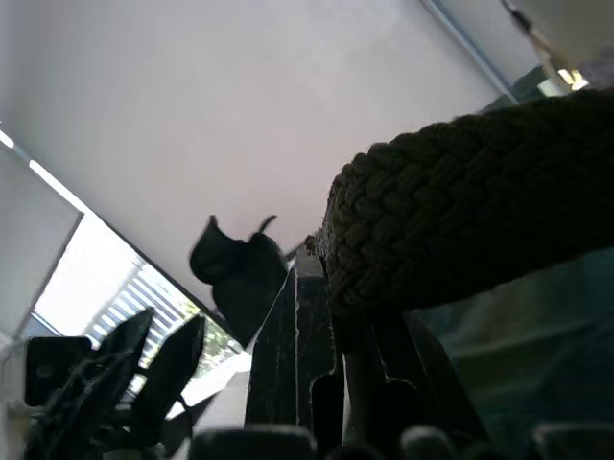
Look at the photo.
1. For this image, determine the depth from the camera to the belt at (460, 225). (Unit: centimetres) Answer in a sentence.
The distance between the lens and the belt at (460, 225) is 6.2 cm.
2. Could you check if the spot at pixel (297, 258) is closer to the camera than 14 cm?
yes
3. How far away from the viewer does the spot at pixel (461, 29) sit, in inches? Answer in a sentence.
Relative to the camera, the spot at pixel (461, 29) sits at a depth of 28.8 in.
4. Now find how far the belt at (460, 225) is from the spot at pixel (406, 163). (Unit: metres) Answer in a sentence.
The real-world distance between the spot at pixel (406, 163) and the belt at (460, 225) is approximately 0.014 m.
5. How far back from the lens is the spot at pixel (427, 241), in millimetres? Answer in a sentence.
The distance from the camera to the spot at pixel (427, 241) is 63 mm.
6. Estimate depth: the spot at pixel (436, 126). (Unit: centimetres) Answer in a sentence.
The estimated depth of the spot at pixel (436, 126) from the camera is 6.9 cm.
